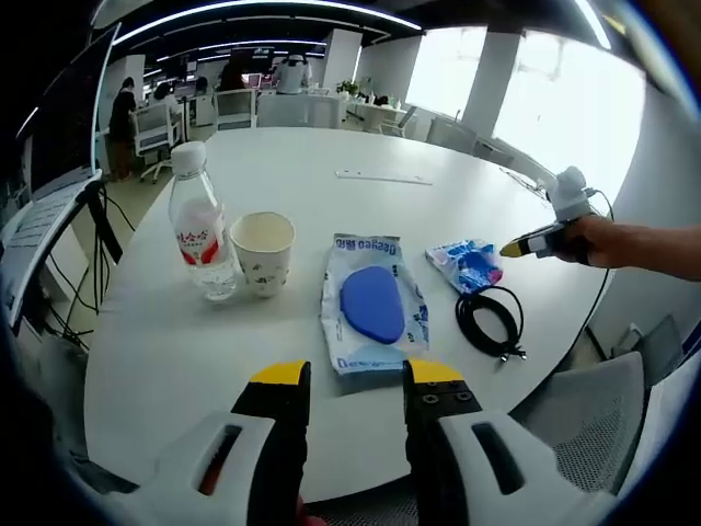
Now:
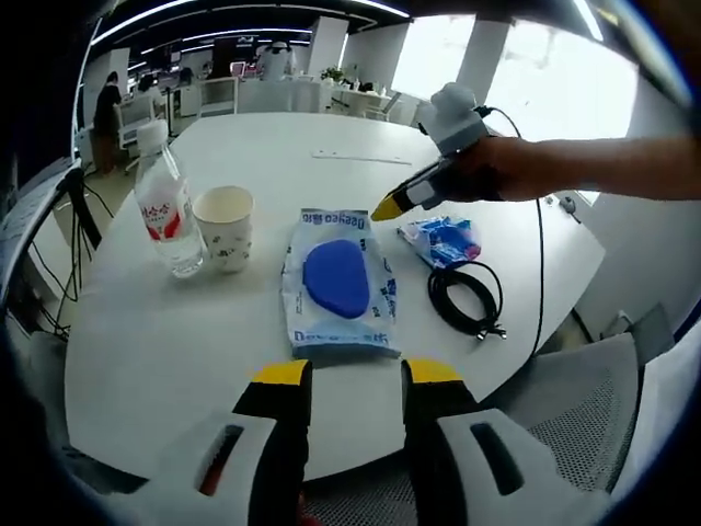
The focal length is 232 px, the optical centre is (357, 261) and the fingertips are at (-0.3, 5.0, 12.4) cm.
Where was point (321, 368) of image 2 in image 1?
[360, 391]
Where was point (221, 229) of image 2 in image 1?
[262, 258]
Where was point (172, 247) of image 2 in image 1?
[207, 271]
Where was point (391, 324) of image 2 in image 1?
[425, 350]
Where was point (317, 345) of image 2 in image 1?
[359, 372]
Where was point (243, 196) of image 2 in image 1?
[284, 226]
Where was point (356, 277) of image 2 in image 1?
[391, 304]
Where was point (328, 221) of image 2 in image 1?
[361, 247]
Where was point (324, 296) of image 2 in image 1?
[362, 323]
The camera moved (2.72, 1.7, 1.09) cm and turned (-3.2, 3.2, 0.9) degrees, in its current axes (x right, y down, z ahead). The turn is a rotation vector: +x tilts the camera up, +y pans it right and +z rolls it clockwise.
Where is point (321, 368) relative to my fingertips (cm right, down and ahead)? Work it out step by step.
In image 1: (360, 391)
Lens distortion: too large to triangulate
Depth ≈ 19.5 cm
Right of the camera ≈ -3.3 cm
Down from the camera ≈ 9.8 cm
Offset = (right, down, depth) - fingertips = (-3.3, 9.8, 19.5) - (-0.3, 5.0, 12.4) = (-3.0, 4.8, 7.1) cm
Between the fingers? no
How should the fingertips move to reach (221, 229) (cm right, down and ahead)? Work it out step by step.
In image 1: (262, 258)
Lens distortion: too large to triangulate
Depth ≈ 19.0 cm
Right of the camera ≈ -12.7 cm
Down from the camera ≈ -3.0 cm
Offset = (right, down, depth) - fingertips = (-12.7, -3.0, 19.0) - (-0.3, 5.0, 12.4) = (-12.4, -8.0, 6.6) cm
Between the fingers? no
